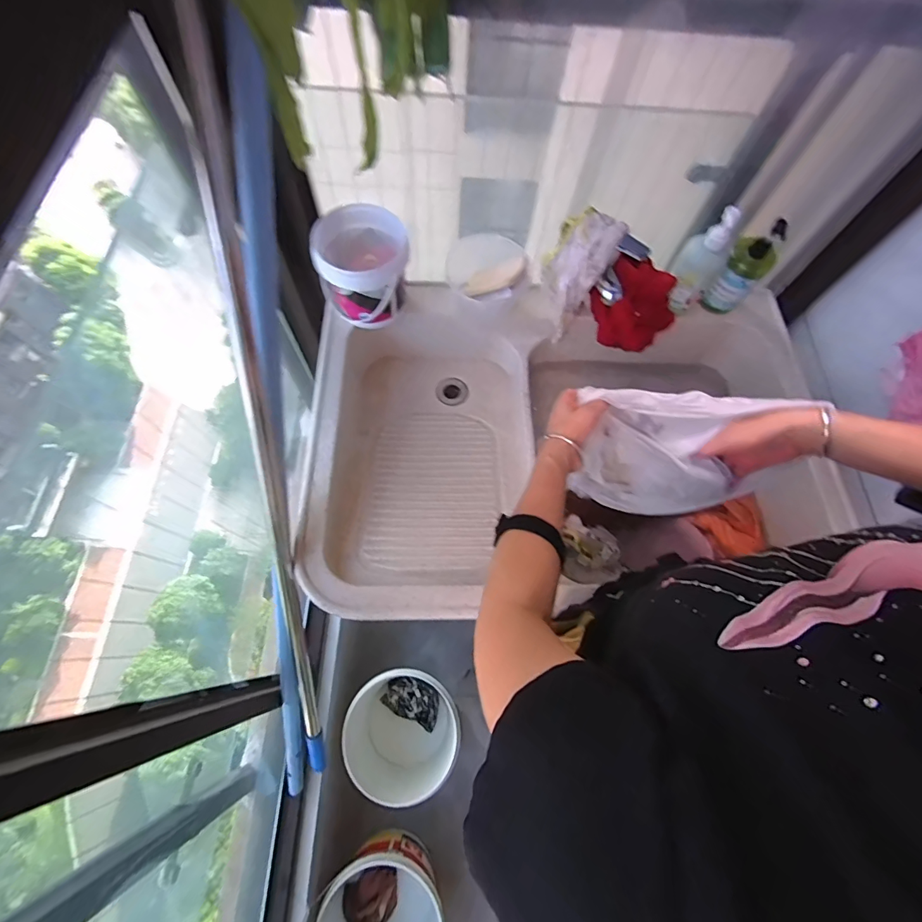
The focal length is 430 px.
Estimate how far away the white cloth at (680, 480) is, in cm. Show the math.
Opposite edges: (580, 400), (833, 408)
True size ≈ 35.4 cm
Size in the image = √((833 − 580)² + (408 − 400)²) = 253 px
Depth = focal length × true size ÷ size in the image = 430 × 35.4 ÷ 253 = 60.2 cm
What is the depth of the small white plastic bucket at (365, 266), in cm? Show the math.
Opposite edges: (360, 203), (360, 327)
True size ≈ 20.9 cm
Size in the image = 327 − 203 = 124 px
Depth = focal length × true size ÷ size in the image = 430 × 20.9 ÷ 124 = 72.5 cm
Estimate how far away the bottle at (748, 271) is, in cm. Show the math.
Opposite edges: (780, 217), (715, 313)
True size ≈ 19.6 cm
Size in the image = √((780 − 715)² + (313 − 217)²) = 116 px
Depth = focal length × true size ÷ size in the image = 430 × 19.6 ÷ 116 = 72.7 cm
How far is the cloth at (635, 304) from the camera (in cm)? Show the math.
Opposite edges: (629, 256), (629, 352)
True size ≈ 16.8 cm
Size in the image = 352 − 256 = 96 px
Depth = focal length × true size ÷ size in the image = 430 × 16.8 ÷ 96 = 75.2 cm
